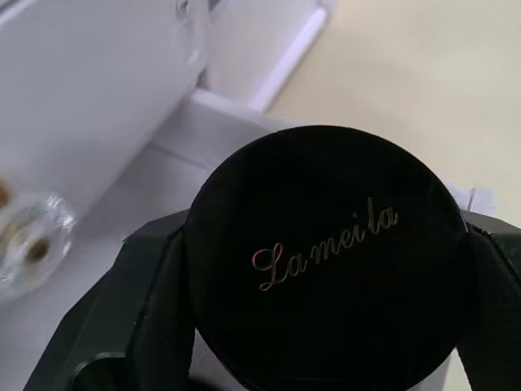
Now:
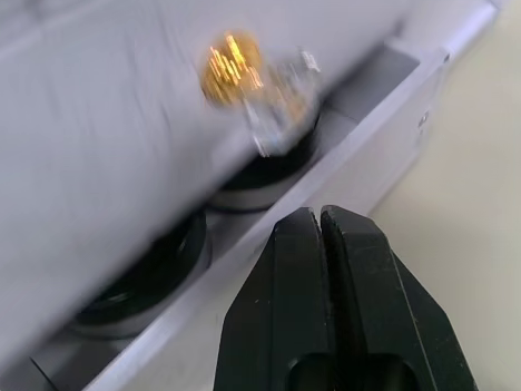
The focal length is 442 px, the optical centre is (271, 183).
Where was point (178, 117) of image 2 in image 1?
out of view
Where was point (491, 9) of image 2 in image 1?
[321, 12]
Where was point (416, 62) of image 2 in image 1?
[223, 110]
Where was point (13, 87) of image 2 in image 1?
out of view
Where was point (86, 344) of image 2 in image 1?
out of view
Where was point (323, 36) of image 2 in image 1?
[89, 134]
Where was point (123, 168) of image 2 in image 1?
out of view
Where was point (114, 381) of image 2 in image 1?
out of view
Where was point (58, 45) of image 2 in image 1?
out of view
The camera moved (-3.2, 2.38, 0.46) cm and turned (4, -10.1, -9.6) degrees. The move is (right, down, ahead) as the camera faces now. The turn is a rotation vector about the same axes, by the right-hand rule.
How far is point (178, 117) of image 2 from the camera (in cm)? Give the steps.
In image 1: out of view, so can't triangulate
Estimated depth ≈ 7.6 cm
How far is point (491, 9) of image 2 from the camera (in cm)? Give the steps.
In image 1: (321, 12)
Lens distortion: small
Without the rotation = (321, 12) rotated by (-4, 10.1, 9.6) degrees = (426, 58)
Shift in x = 426 - 491 = -65 px
Pixels from centre = 426 - 271 = 155 px
Depth = (focal length * move right - pixels from centre * move ahead) / shift = (442 * (-3.2) - 155 * 0.46) / (-65) = (-1414.4 - 71.3) / (-65) = -1485.7 / (-65) = 22.9 cm
